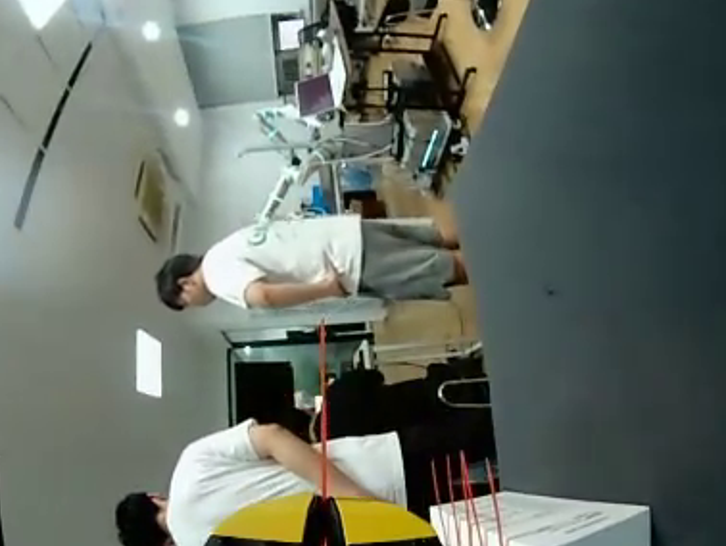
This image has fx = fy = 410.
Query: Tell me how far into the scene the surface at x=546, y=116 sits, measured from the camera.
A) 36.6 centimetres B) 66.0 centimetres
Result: A)
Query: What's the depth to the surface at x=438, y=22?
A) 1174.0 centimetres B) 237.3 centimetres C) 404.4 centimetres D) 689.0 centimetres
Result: B)
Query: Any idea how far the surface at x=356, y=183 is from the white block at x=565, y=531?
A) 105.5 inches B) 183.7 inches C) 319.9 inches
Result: B)
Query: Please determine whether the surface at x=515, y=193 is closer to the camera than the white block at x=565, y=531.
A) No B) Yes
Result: A)
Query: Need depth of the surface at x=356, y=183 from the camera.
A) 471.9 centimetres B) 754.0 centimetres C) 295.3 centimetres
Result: A)
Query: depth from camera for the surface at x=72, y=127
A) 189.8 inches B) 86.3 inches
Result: B)
